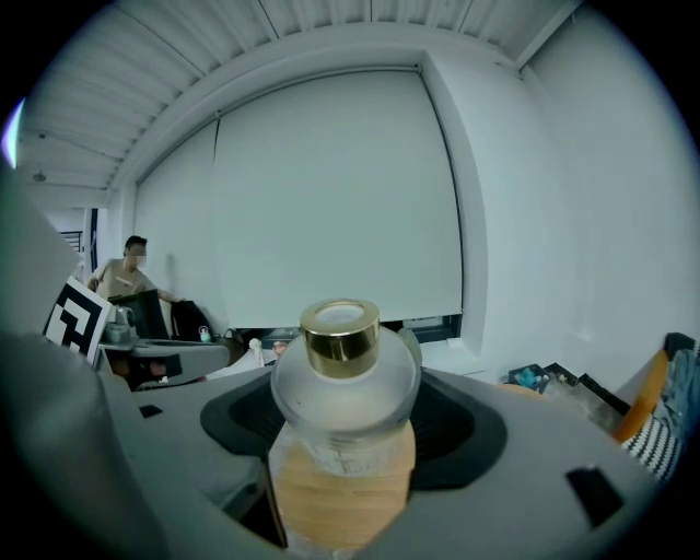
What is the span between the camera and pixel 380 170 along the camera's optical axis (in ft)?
2.965

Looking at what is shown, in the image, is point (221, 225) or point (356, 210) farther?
point (221, 225)

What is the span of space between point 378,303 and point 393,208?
0.591 m

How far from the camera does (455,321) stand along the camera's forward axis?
108.2 centimetres

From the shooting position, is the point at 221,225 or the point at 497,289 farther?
the point at 221,225

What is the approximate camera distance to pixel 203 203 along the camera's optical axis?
1.031 m

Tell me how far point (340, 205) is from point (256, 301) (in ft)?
2.843

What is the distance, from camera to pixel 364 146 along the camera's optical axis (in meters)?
0.886

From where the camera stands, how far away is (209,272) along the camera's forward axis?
3.625ft

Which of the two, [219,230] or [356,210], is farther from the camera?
[219,230]

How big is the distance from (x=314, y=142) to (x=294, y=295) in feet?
3.415

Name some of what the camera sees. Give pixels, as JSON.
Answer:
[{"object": "small container", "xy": [343, 395]}, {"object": "short shiny gold cap", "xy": [341, 331]}]

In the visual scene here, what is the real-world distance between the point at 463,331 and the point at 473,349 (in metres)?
0.148

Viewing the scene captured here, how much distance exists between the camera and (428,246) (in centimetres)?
94.8

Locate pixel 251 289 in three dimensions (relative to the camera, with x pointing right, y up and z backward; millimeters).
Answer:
(-695, -53, -1073)

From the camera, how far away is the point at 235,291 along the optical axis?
108.7cm

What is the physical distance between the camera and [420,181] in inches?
35.23

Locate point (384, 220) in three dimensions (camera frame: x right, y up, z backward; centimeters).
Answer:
(21.1, 36.8, -94.6)
